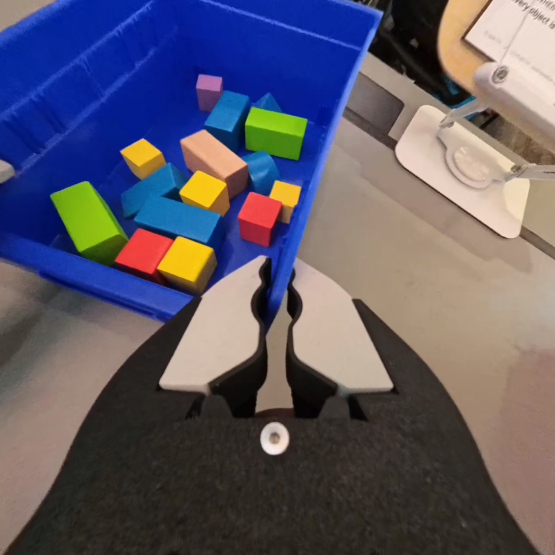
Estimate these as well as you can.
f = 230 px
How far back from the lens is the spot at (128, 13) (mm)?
Approx. 196 mm
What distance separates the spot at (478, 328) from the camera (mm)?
Approx. 285 mm
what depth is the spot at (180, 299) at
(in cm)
Approx. 14 cm
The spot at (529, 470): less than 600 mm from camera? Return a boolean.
True
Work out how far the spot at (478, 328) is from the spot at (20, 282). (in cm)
Approx. 47 cm
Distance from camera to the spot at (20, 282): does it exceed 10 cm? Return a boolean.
True
